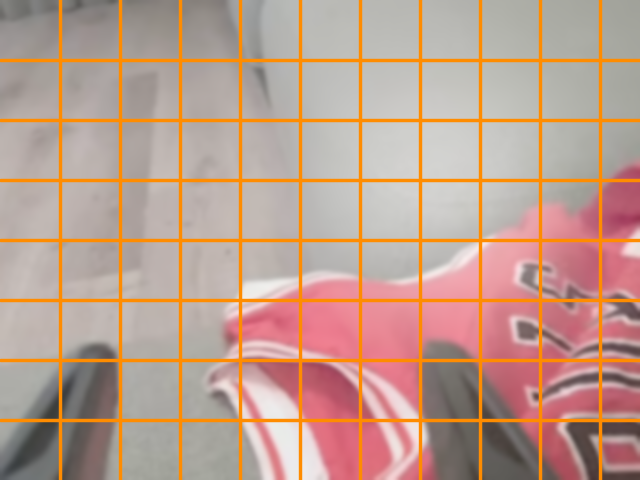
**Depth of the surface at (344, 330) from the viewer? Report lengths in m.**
0.334 meters

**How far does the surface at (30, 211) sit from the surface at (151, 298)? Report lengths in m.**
0.475 meters

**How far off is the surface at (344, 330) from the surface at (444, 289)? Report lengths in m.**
0.057 meters

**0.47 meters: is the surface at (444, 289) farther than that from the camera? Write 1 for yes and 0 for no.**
0

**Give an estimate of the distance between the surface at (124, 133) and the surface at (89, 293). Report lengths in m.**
0.713 meters

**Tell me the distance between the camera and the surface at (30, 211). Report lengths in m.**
1.454 meters

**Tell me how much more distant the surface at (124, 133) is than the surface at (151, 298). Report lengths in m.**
0.661 meters

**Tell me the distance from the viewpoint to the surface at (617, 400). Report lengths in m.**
0.241 meters

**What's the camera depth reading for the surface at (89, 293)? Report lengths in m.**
1.152 meters

